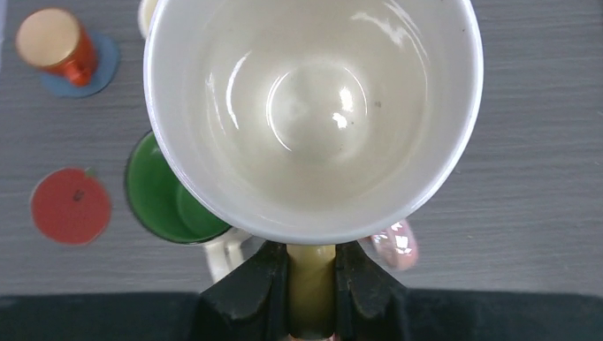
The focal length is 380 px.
Which object has the greater depth, the surface at x=358, y=25 or the surface at x=600, y=203? the surface at x=600, y=203
How far off is the glossy cream ceramic mug at x=312, y=106 from whoever took this picture? 134mm
Distance of the surface at x=409, y=15 from the lens? 104mm
How long would a straight line from the surface at x=409, y=15 to the glossy cream ceramic mug at x=312, y=106 be? 44mm
The surface at x=514, y=177 or the surface at x=245, y=48: which one is farther away from the camera? the surface at x=514, y=177
How far would I have to move to get from the surface at x=600, y=203 to the surface at x=514, y=177 in a straight line? 95mm
